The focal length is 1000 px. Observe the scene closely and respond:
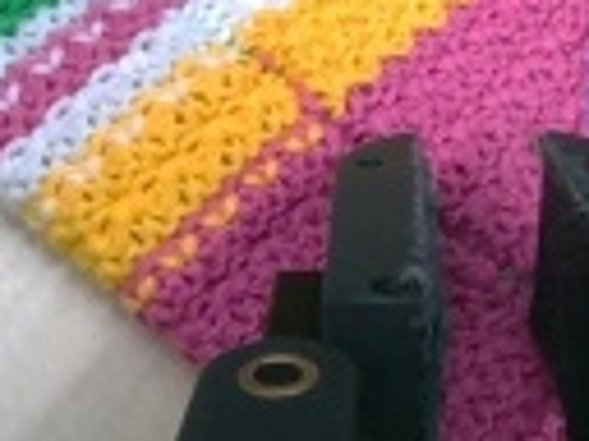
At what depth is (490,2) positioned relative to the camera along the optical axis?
11.0cm

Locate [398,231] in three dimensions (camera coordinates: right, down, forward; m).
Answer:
(0.009, 0.001, 0.081)

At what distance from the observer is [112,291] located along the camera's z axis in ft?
0.35

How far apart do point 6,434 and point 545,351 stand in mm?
56

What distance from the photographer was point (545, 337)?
92 mm

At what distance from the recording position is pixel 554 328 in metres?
0.09

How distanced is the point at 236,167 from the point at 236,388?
33mm

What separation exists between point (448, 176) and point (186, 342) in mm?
31

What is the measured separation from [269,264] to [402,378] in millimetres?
26

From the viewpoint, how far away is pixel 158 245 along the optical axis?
0.322ft

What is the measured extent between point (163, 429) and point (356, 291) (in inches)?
1.70

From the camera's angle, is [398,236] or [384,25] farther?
[384,25]

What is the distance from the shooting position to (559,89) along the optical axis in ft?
0.35

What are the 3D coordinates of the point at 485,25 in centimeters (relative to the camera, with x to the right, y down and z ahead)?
(2.1, -2.2, 10.8)

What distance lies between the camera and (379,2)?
10.8 cm

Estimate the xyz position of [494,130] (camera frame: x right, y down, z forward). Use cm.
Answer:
(2.1, -0.9, 10.2)

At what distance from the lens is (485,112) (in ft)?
0.34

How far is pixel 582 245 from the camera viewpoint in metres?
0.08
